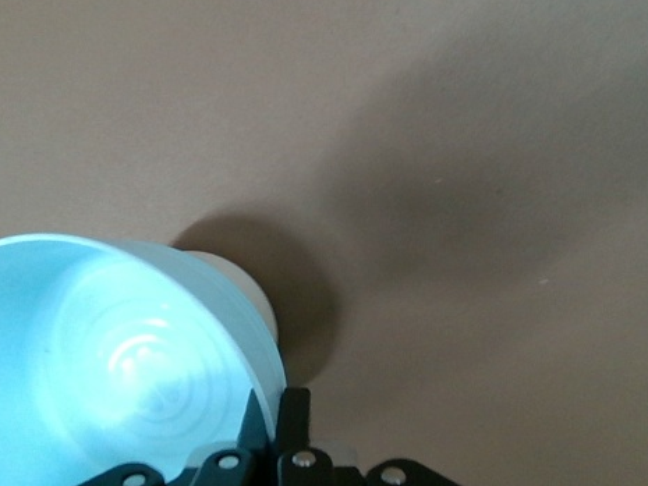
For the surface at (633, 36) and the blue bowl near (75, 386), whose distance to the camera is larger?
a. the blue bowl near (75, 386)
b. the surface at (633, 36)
b
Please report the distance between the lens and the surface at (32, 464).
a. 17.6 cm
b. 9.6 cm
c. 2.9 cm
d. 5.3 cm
a
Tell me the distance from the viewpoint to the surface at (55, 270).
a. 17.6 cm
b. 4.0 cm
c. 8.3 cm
a
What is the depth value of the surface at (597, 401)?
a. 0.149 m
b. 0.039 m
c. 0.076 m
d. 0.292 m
d
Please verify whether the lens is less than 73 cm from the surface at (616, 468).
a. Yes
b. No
a
